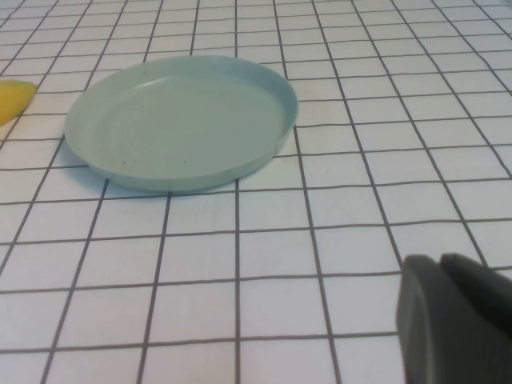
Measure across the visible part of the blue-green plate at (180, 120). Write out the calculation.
Actual size ~ 19.2 cm
Edge pixels: (67, 143), (297, 105)
Apparent size = sqrt((297 - 67)**2 + (143 - 105)**2) = 233 px
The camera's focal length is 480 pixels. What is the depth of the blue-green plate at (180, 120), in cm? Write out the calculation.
Depth = focal length * actual size / apparent size = 480 * 19.2 / 233 = 39.6 cm
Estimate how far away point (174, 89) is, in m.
0.47
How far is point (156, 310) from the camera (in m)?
0.28
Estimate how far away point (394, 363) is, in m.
0.26
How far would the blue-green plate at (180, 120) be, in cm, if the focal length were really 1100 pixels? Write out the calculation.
Depth = focal length * actual size / apparent size = 1100 * 19.2 / 233 = 90.6 cm
